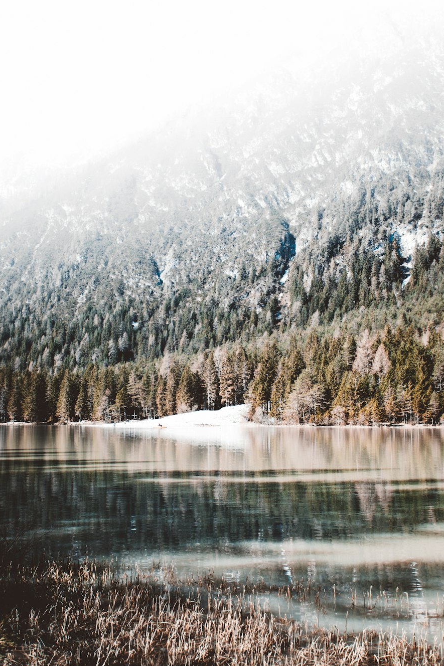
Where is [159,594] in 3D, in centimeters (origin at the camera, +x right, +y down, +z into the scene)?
(-167, 702, 1355)

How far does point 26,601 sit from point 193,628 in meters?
4.12

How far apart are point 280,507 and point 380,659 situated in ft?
55.8

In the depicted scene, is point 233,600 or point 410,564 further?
point 410,564

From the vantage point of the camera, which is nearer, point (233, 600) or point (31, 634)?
point (31, 634)

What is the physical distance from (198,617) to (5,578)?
20.0ft

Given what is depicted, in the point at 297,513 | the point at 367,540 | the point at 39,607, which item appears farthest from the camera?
the point at 297,513

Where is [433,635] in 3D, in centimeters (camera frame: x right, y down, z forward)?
(486, 697, 1150)

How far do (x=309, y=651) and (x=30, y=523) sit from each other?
1714 cm

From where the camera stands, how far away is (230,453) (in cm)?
5747

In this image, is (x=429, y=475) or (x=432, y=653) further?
(x=429, y=475)

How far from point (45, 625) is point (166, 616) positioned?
2.52 metres

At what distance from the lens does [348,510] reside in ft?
83.7

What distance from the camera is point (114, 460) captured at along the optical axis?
5086 centimetres

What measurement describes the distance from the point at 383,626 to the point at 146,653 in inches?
232

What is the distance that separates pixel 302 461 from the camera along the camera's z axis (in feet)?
160

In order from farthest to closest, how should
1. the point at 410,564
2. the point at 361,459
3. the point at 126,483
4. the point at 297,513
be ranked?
the point at 361,459 > the point at 126,483 > the point at 297,513 > the point at 410,564

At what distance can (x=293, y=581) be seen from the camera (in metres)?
15.2

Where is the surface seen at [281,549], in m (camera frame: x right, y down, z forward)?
(2.24, 8.15, 18.83)

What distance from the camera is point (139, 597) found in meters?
12.2

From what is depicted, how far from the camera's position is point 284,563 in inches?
670

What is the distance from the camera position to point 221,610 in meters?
12.4

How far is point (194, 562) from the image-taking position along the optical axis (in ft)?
55.8
